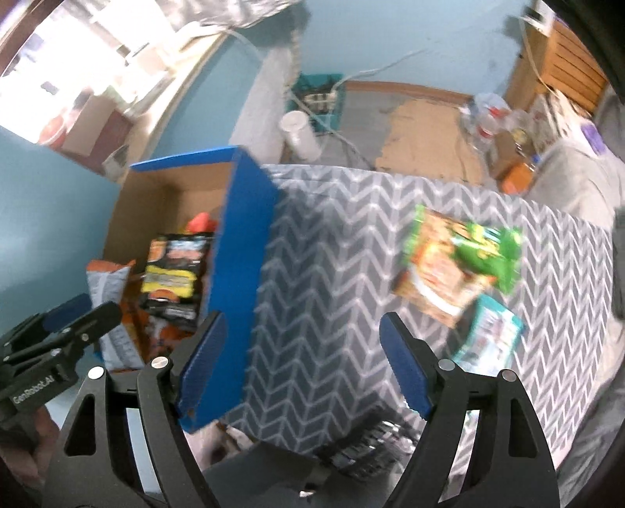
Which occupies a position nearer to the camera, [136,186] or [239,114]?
[136,186]

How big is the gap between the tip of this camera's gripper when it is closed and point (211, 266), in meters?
0.110

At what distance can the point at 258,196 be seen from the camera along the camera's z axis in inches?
10.56

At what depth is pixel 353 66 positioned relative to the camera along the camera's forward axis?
3.173ft

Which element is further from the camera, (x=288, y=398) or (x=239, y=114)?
(x=239, y=114)

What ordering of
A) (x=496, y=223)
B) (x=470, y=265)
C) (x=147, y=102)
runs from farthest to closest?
1. (x=147, y=102)
2. (x=496, y=223)
3. (x=470, y=265)

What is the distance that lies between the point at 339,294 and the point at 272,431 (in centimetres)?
21.0

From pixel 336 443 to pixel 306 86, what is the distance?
57.06 inches

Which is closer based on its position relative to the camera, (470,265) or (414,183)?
(470,265)

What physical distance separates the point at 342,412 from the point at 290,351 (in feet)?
0.334

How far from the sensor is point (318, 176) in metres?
0.311

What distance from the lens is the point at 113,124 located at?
41.1 centimetres

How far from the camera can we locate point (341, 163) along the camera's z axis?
1.066 metres

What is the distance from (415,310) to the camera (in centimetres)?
24.6

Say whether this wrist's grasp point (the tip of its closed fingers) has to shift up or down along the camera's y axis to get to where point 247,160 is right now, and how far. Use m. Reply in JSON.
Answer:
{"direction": "up", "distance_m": 0.132}

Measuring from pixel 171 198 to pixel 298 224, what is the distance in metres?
0.253

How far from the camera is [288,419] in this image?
0.257 metres

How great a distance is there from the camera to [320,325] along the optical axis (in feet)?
0.897

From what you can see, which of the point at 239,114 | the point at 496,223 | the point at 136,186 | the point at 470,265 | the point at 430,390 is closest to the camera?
the point at 430,390

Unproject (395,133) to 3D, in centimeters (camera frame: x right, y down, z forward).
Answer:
(45.8, -58.4, 102.2)

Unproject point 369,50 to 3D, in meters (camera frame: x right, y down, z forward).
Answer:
(0.327, -0.986, 0.834)

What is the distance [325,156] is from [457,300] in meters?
1.045

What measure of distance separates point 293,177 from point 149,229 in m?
0.256

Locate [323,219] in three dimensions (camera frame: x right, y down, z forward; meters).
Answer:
(0.026, -0.041, 0.297)

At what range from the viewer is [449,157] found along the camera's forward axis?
3.028 ft

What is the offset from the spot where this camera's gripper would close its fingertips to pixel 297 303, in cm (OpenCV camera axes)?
(-0.7, 2.5, 15.7)

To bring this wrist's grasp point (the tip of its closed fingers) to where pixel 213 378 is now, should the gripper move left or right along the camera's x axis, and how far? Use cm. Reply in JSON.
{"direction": "left", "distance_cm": 9.3}
